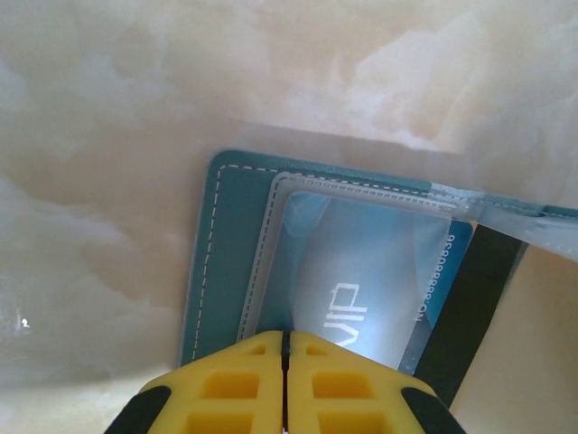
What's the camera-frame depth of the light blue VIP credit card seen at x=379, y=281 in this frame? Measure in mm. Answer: 98
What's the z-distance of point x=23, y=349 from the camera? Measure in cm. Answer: 7.8
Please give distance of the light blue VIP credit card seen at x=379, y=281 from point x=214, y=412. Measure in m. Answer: 0.058
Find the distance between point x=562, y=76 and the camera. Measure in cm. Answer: 11.8
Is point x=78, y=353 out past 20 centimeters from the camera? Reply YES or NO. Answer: NO.
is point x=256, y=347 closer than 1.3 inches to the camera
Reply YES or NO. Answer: NO.
